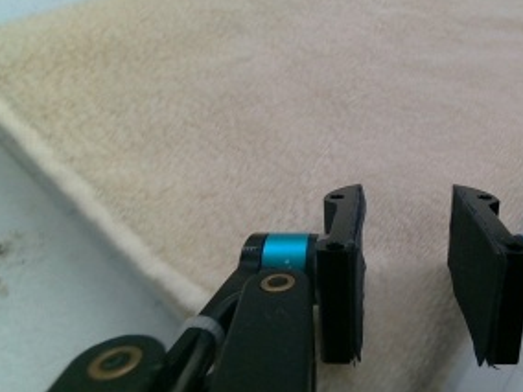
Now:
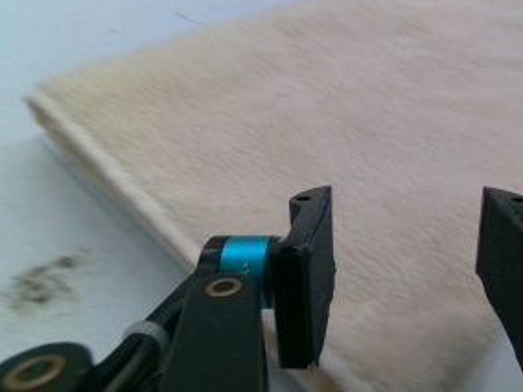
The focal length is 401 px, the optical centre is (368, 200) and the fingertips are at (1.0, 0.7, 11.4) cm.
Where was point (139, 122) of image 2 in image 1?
[69, 89]
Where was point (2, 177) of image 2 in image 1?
out of view
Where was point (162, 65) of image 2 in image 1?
[100, 22]
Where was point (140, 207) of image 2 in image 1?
[64, 188]
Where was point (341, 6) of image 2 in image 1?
out of view
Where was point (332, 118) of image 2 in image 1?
[298, 86]
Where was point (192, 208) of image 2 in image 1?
[128, 190]
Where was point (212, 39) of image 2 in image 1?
out of view
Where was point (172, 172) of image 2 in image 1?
[106, 147]
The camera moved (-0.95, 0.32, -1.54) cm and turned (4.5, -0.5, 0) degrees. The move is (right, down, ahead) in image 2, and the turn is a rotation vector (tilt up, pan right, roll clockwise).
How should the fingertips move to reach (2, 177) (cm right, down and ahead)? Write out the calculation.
Same point in image 1: out of view, so can't triangulate
Estimated depth: about 15.6 cm
Right of the camera: about -14.4 cm
Down from the camera: about -0.9 cm
From the fingertips = (right, down, depth) - fingertips = (-14.4, -0.9, 15.6) - (1.0, 0.7, 11.4) = (-15.4, -1.6, 4.2) cm
Would the fingertips close on that exact spot? no
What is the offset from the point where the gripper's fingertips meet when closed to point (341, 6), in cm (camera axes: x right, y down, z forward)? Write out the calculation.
Same point in image 1: out of view, so can't triangulate
Estimated depth: about 26.5 cm
Right of the camera = (x - centre x) * depth / focal length = (341 - 368) * 26.5 / 401 = -1.8 cm
Down from the camera = (y - centre y) * depth / focal length = (6 - 200) * 26.5 / 401 = -12.8 cm
From the fingertips = (right, down, depth) - fingertips = (-1.8, -12.8, 26.5) - (1.0, 0.7, 11.4) = (-2.8, -13.5, 15.1) cm
Would the fingertips close on that exact spot? no
